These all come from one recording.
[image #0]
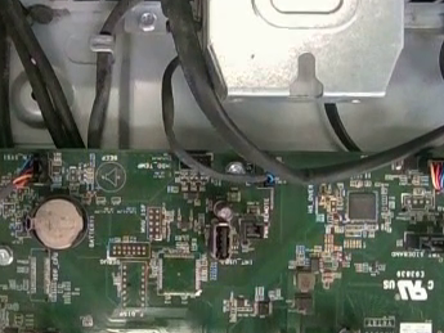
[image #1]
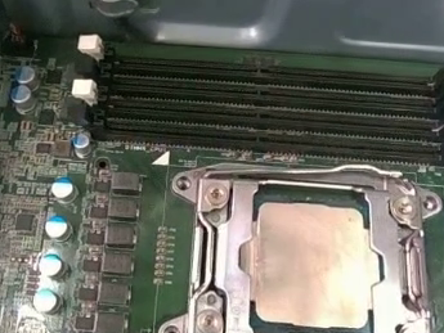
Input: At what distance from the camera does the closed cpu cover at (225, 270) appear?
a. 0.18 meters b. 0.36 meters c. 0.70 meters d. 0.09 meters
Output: a
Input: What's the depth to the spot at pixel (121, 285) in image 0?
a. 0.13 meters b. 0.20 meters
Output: b
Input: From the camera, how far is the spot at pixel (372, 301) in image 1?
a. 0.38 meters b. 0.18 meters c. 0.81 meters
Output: b
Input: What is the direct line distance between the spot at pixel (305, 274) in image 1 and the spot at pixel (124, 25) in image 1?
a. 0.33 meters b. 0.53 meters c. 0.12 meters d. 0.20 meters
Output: c
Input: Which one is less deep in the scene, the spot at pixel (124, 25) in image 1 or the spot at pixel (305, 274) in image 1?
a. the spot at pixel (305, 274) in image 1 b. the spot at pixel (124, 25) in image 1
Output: a
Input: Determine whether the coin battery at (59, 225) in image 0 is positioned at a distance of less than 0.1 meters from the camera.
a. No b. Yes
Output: a
